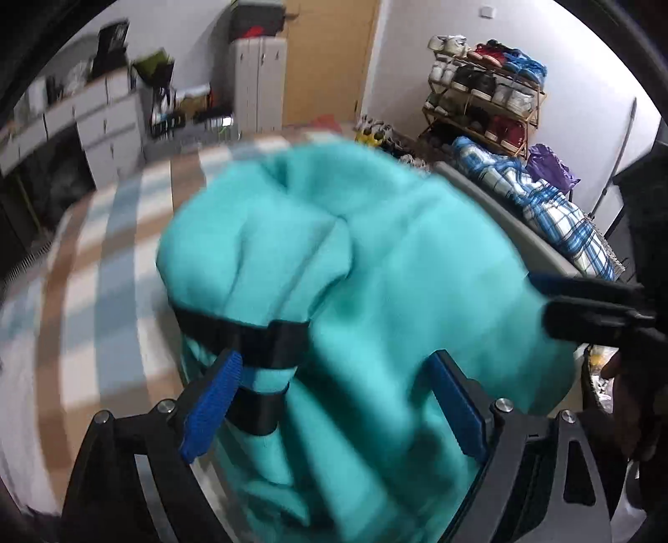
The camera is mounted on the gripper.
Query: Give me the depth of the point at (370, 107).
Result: 1628 millimetres
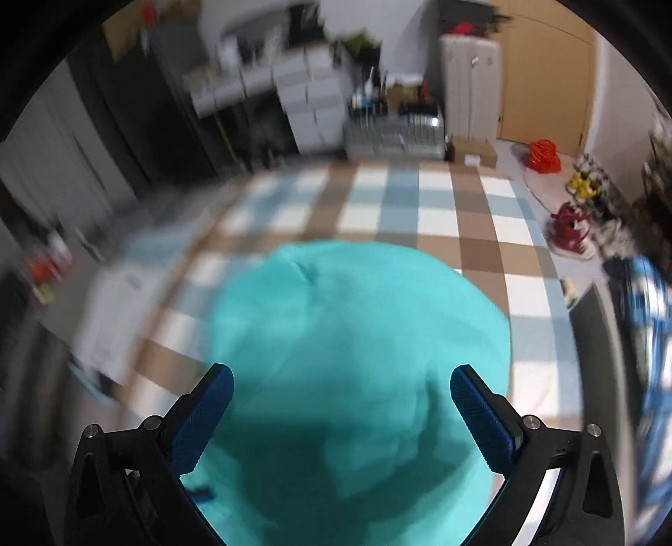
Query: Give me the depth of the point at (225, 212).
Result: 513 millimetres
